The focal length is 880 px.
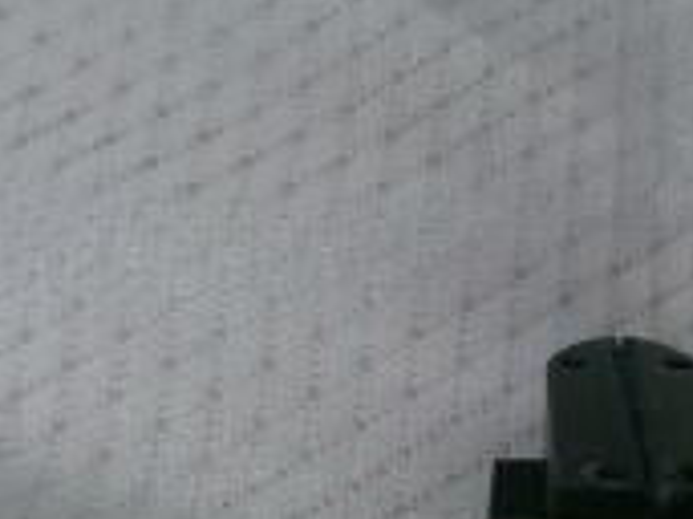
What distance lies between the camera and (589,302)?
11.5 centimetres

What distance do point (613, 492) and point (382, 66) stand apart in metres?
0.096

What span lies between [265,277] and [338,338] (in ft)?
0.048

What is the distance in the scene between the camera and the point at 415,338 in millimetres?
120

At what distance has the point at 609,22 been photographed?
5.63 inches

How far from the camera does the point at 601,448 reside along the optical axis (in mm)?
76

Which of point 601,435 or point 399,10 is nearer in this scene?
point 601,435

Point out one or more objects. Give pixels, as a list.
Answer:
- mesh bag (176, 164)

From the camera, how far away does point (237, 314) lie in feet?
0.416

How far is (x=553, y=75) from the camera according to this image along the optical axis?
0.144m

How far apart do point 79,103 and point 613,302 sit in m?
0.095

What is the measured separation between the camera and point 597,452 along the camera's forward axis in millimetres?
76

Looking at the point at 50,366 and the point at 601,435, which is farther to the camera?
the point at 50,366

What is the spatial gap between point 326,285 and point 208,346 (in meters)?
0.018

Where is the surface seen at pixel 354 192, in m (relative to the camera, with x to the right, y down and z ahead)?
(0.002, -0.010, 0.133)

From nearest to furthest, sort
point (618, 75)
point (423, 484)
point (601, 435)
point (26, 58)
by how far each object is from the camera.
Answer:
point (601, 435) → point (423, 484) → point (618, 75) → point (26, 58)

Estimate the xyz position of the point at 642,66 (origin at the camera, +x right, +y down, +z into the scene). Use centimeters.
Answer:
(4.8, -3.2, 14.0)

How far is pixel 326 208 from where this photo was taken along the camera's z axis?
0.132m
